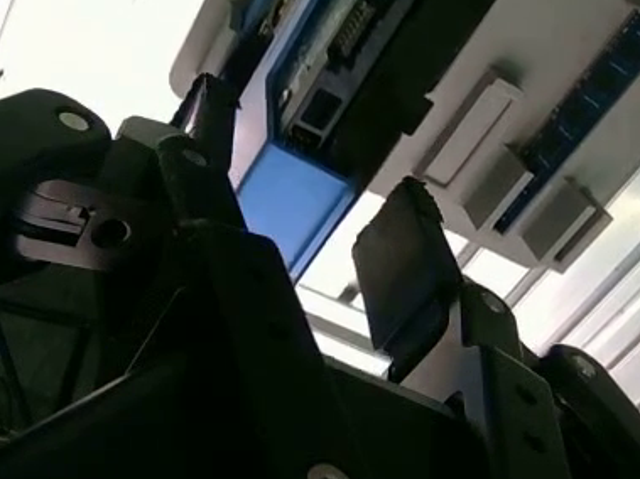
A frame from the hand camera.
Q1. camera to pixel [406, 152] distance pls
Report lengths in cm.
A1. It's about 30.6 centimeters away.

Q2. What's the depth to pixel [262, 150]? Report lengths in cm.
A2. Somewhere near 13.7 centimeters.

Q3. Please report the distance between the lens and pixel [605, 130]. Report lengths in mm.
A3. It's about 312 millimeters away.

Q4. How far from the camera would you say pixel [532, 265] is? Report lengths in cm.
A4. 35.0 centimeters, roughly.

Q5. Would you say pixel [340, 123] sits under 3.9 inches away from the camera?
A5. No

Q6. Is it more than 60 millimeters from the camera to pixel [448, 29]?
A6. Yes

